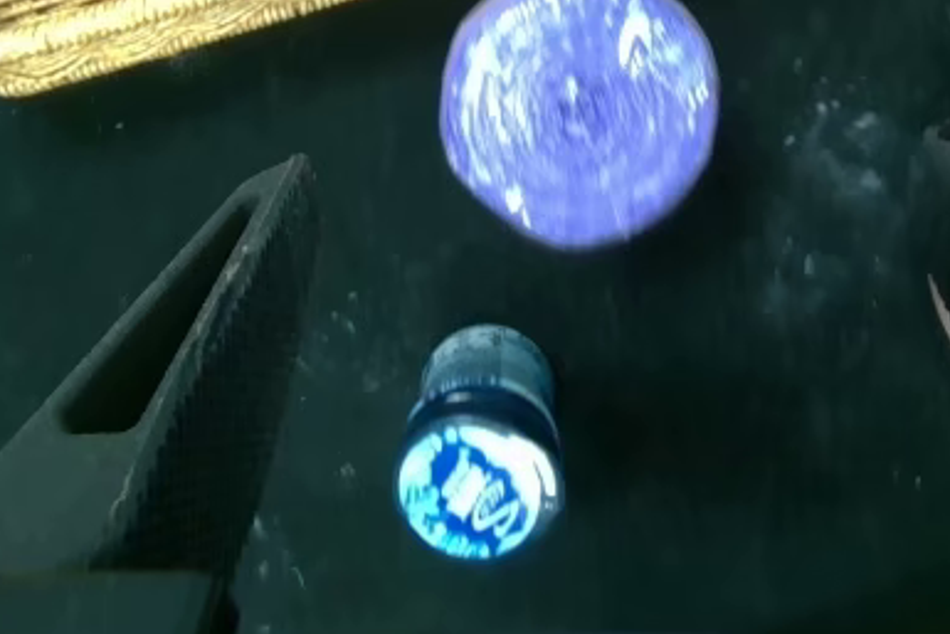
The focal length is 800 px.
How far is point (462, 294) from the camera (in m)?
0.30
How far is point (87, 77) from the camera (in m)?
0.28
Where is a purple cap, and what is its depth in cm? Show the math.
Location: (578, 102)
Opposite edges: (442, 106), (716, 106)
Apparent size = 716 - 442 = 274 px
Physical size ≈ 6.1 cm
Depth = focal length * physical size / apparent size = 800 * 6.1 / 274 = 17.8 cm
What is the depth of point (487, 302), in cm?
29.8
